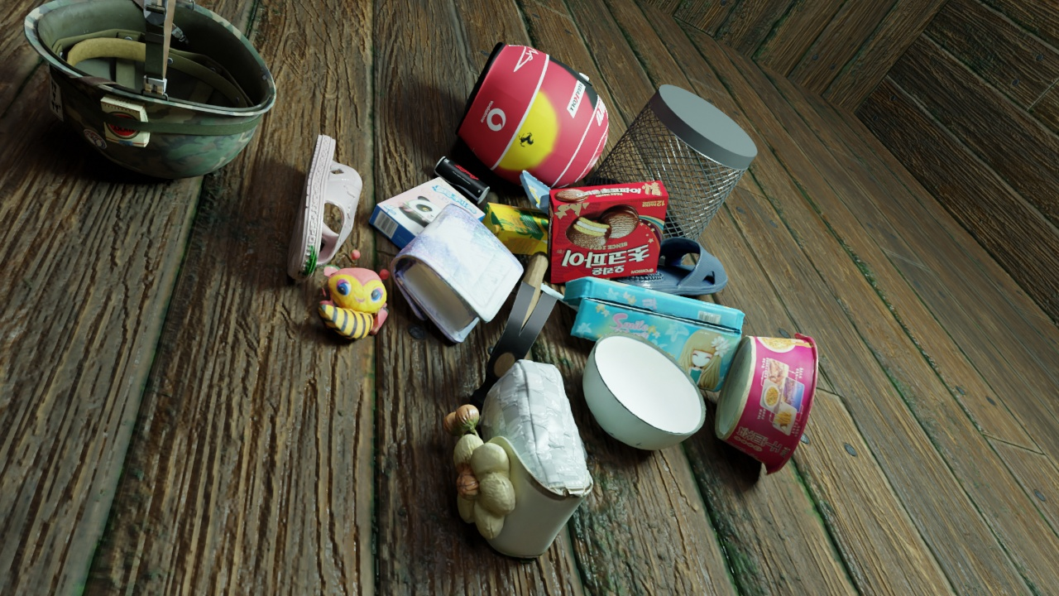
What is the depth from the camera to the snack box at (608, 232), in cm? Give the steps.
Opposite edges: (549, 225), (664, 225)
Physical size parallel to the image plane: about 15.7 cm
Apparent size = 664 - 549 = 115 px
Focal length: about 760 px
Distance from the camera = focal length * physical size / apparent size = 760 * 15.7 / 115 = 103.8 cm
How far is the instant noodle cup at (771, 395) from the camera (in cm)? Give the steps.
Opposite edges: (813, 339), (767, 473)
Physical size parallel to the image plane: about 18.0 cm
Apparent size = sqrt((813 - 767)^2 + (473 - 339)^2) = 142 px
Distance from the camera = focal length * physical size / apparent size = 760 * 18.0 / 142 = 96.3 cm
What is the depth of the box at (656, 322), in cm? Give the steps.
Opposite edges: (562, 301), (737, 347)
Physical size parallel to the image plane: about 23.9 cm
Apparent size = sqrt((737 - 562)^2 + (347 - 301)^2) = 181 px
Distance from the camera = focal length * physical size / apparent size = 760 * 23.9 / 181 = 100.4 cm
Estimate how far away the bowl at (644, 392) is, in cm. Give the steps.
Opposite edges: (583, 395), (702, 396)
Physical size parallel to the image plane: about 14.0 cm
Apparent size = sqrt((702 - 583)^2 + (396 - 395)^2) = 119 px
Distance from the camera = focal length * physical size / apparent size = 760 * 14.0 / 119 = 89.4 cm
